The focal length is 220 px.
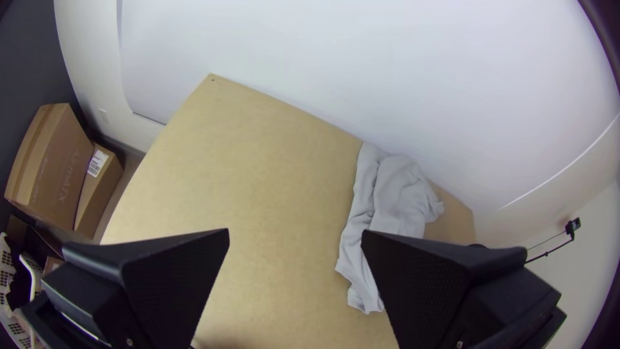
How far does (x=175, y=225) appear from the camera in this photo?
1.220 feet

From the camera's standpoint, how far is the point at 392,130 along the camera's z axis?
626mm

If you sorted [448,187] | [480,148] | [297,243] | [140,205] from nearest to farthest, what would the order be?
[140,205] < [297,243] < [480,148] < [448,187]

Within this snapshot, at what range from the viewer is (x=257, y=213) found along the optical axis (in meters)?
0.448

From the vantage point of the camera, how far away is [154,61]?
1.792 feet

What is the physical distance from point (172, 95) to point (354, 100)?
61.5cm

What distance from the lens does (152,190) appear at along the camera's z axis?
37.9cm

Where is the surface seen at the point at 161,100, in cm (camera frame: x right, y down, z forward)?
(-51.2, -29.2, 70.1)

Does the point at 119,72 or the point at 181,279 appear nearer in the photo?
the point at 181,279

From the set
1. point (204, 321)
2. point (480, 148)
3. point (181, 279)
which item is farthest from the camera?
point (480, 148)

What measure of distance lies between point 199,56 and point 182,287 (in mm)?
649

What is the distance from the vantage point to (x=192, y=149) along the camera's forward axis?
452 millimetres

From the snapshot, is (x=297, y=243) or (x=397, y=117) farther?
(x=397, y=117)

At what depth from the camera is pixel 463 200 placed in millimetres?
813

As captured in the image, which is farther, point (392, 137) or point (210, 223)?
point (392, 137)

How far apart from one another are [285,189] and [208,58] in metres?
0.427

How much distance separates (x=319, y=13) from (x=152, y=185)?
50.6cm

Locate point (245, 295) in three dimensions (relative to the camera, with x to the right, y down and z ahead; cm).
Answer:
(-9.2, 21.7, 36.4)

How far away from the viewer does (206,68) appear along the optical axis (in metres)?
0.563

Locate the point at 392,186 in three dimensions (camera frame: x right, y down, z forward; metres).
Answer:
(0.276, 0.026, 0.598)

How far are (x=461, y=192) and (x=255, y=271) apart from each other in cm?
88.9

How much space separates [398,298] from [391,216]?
470 mm

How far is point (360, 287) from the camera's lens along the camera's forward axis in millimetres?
427
